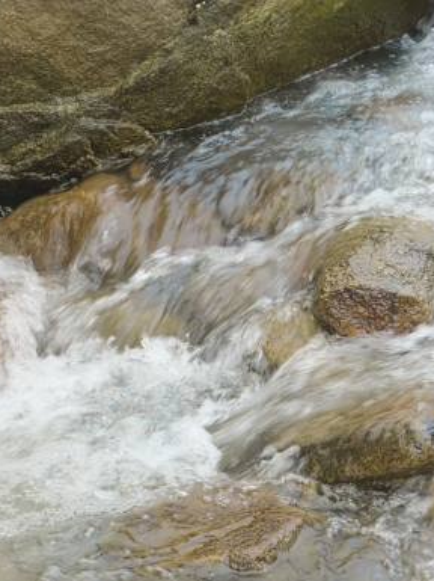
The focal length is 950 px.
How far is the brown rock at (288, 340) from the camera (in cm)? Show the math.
Opposite edges: (262, 355), (312, 314)
Real span ~ 32.0 cm
Apparent span = sqrt((312 - 262)**2 + (355 - 314)**2) = 65 px
Distance from the camera = focal length * real span / apparent span = 950 * 32.0 / 65 = 467.7 cm
